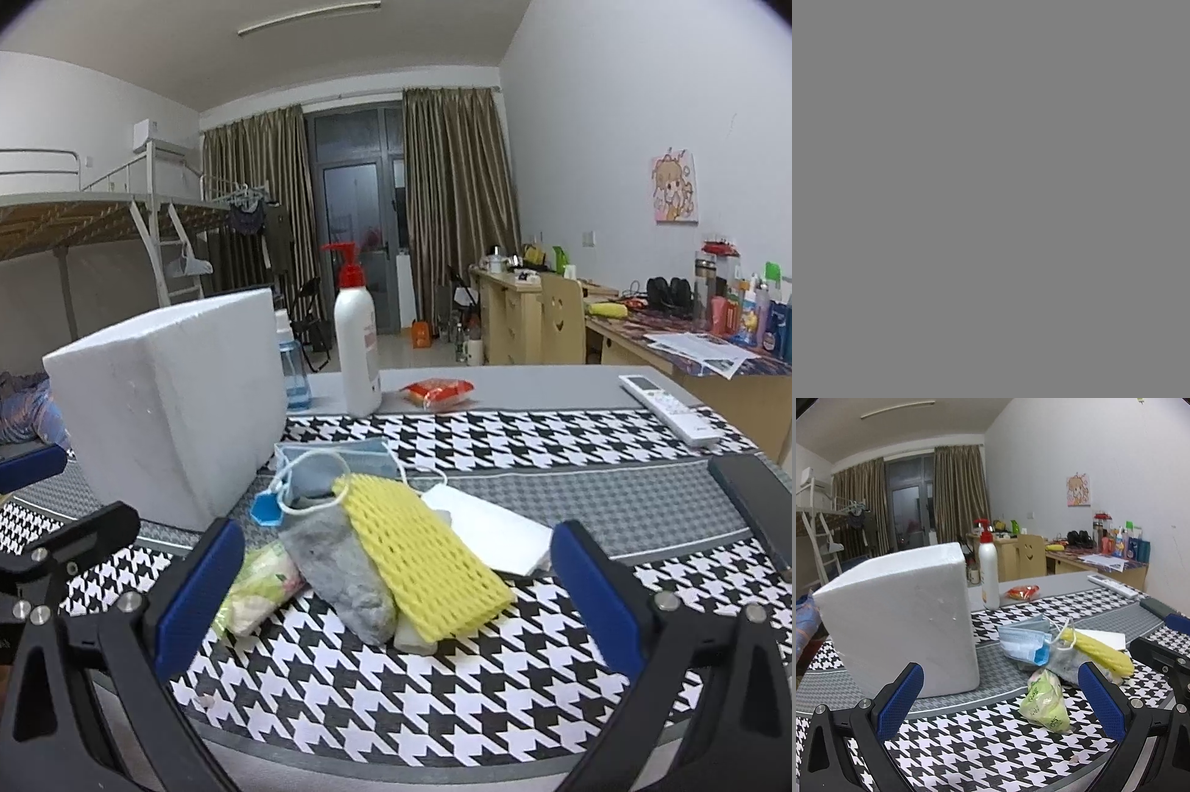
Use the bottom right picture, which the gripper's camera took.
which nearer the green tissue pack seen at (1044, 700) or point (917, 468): The green tissue pack seen at (1044, 700).
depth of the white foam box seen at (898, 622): 0.158m.
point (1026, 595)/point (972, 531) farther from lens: Point (972, 531).
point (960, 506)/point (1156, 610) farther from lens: Point (960, 506).
